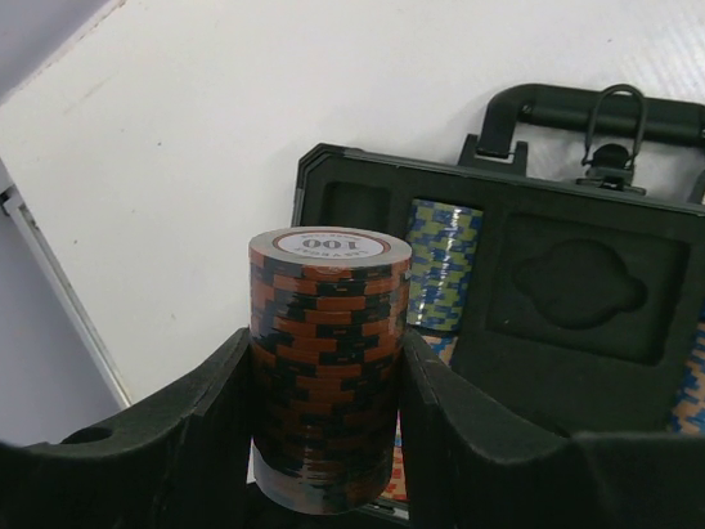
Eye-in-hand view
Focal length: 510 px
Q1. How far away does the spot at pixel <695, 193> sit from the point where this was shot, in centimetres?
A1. 25.7

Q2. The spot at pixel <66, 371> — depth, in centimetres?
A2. 42.3

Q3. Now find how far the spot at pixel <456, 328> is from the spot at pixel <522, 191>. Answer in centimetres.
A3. 8.2

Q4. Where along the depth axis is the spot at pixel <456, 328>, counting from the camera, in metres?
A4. 0.280

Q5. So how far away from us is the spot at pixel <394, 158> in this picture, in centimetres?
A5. 28.1

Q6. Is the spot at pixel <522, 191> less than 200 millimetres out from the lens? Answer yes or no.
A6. No.

